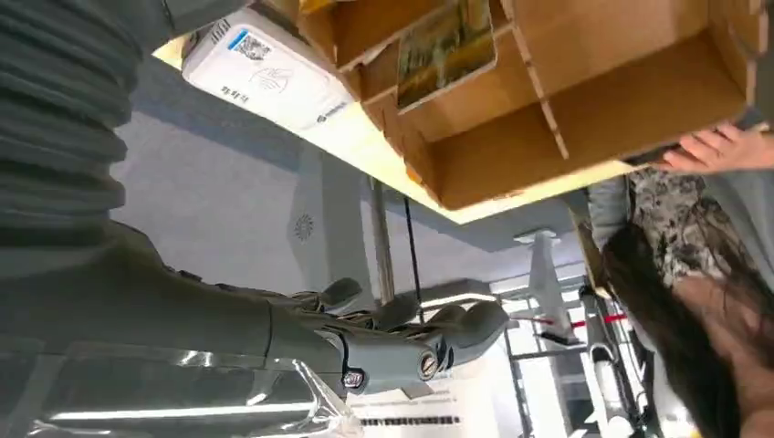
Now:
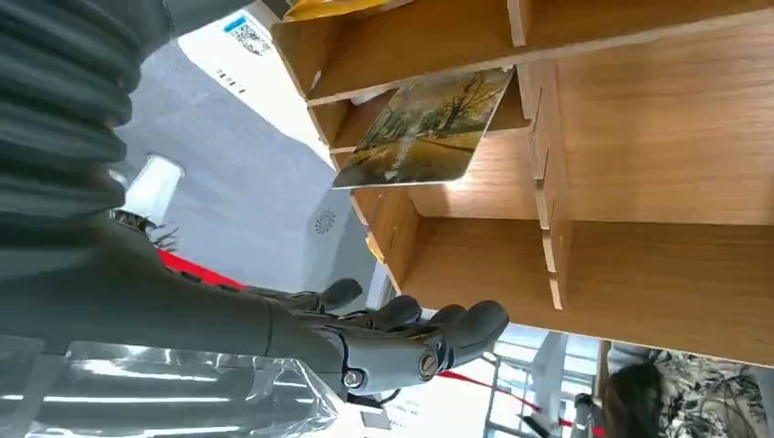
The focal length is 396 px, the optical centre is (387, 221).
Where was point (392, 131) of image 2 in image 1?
[420, 61]
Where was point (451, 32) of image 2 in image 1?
out of view
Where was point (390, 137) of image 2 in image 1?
[422, 64]
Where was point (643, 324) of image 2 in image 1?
[627, 139]
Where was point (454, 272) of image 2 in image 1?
[478, 170]
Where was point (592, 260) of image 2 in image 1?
[575, 115]
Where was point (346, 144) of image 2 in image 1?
[378, 91]
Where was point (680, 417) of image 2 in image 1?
[669, 252]
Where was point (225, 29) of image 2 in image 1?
[230, 46]
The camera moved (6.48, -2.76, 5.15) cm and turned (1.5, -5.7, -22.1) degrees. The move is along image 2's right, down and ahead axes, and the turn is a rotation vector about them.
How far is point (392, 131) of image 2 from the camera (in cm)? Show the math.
Same point in image 1: (420, 61)
Lens distortion: small
Without the rotation = (420, 61) rotated by (-1.5, 5.7, 22.1) degrees = (516, 101)
Disparity in x = 516 - 392 = 124 px
Pixels from centre = 516 - 387 = 129 px
Depth = (focal length * move right - pixels from centre * move ahead) / disparity = (396 * 6.48 - 129 * 5.15) / 124 = (2566.08 - 664.35) / 124 = 1901.73 / 124 = 15.3 cm
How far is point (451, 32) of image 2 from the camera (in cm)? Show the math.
Same point in image 1: out of view, so can't triangulate
Estimated depth ~ 15.0 cm
